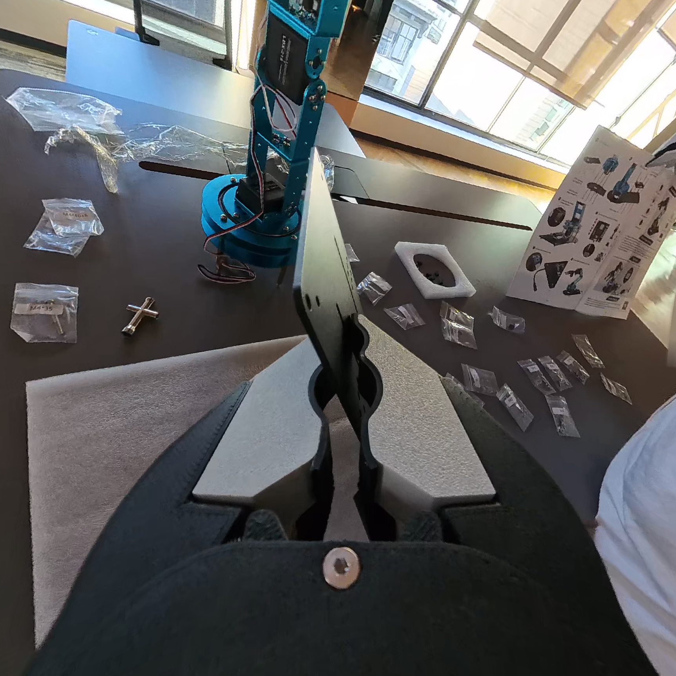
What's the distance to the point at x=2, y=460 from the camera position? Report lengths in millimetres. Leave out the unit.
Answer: 219
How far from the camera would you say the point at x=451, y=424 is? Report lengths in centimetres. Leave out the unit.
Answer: 7.8
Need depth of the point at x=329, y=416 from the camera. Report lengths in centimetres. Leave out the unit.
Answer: 31.8
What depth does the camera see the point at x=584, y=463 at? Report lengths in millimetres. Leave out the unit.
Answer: 412
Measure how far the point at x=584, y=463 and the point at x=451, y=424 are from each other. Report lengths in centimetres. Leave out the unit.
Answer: 48.0
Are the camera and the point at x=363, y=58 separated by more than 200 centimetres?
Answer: yes
